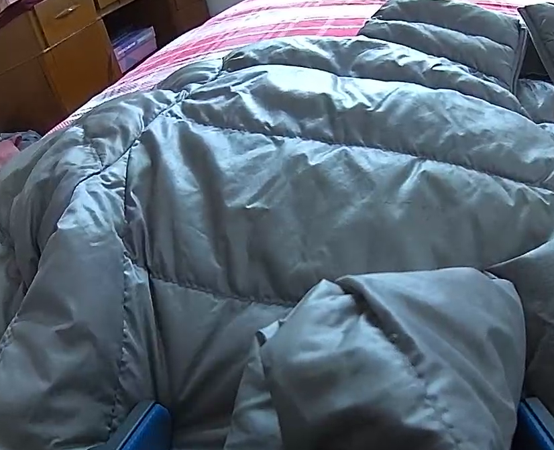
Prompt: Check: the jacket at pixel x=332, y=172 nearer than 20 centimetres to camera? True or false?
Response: True

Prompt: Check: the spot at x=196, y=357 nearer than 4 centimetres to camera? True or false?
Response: False

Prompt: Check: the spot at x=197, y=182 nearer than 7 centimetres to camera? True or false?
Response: False

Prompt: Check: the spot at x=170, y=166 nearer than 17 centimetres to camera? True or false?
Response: True

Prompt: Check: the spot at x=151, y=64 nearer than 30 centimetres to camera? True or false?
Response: False

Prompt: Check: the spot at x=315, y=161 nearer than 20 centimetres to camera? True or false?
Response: True

